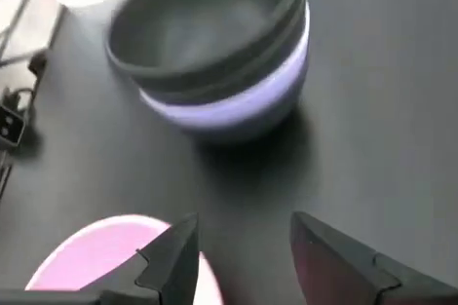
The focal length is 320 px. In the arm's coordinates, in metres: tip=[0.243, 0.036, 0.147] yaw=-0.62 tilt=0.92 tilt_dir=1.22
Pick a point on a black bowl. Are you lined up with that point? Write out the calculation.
Black bowl: pixel (185, 38)
Going straight down, the gripper lands at: (295, 291)
Gap right in the image ≈ -0.065 m
Gap up in the image ≈ 0.213 m
Image right, in the arm's axes = (cos(yaw), sin(yaw)) = (cos(-0.62), sin(-0.62)) = (0.814, -0.581)
Image up, in the arm's axes = (-sin(yaw), cos(yaw)) = (0.581, 0.814)
Move = gap right × image right + gap up × image up = -0.065 × (0.814, -0.581) + 0.213 × (0.581, 0.814) = (0.071, 0.211) m
New position = tip + move = (0.243, 0.036) + (0.071, 0.211) = (0.314, 0.247) m
Length of the move = √(0.071² + 0.211²) = 0.223 m
Lined up (within 0.02 m)? 0.223 ≥ 0.02, so no
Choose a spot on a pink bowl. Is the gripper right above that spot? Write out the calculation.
Pink bowl: pixel (105, 243)
Going straight down, the gripper lands at: (295, 291)
Gap right in the image ≈ -0.132 m
Gap up in the image ≈ 0.032 m
Image right, in the arm's axes = (cos(yaw), sin(yaw)) = (cos(-0.62), sin(-0.62)) = (0.814, -0.581)
Image up, in the arm's axes = (-sin(yaw), cos(yaw)) = (0.581, 0.814)
Move = gap right × image right + gap up × image up = -0.132 × (0.814, -0.581) + 0.032 × (0.581, 0.814) = (-0.089, 0.103) m
New position = tip + move = (0.243, 0.036) + (-0.089, 0.103) = (0.154, 0.139) m
Length of the move = √((-0.089)² + 0.103²) = 0.136 m
Lined up (within 0.02 m)? 0.136 ≥ 0.02, so no
